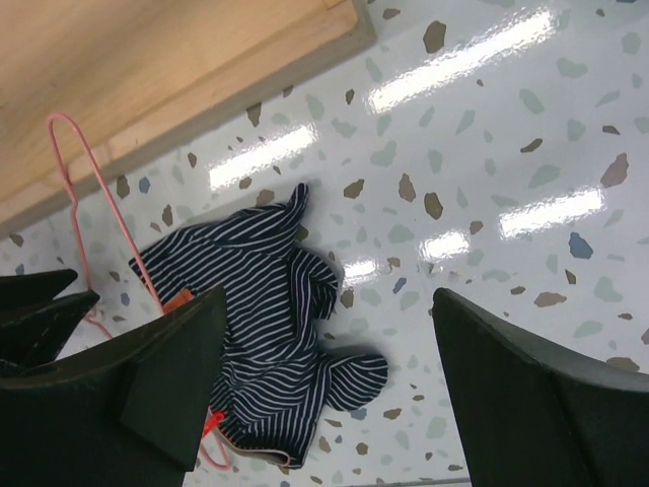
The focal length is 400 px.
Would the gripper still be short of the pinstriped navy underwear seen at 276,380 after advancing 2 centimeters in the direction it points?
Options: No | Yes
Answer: Yes
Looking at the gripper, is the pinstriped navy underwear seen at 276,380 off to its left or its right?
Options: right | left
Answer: left
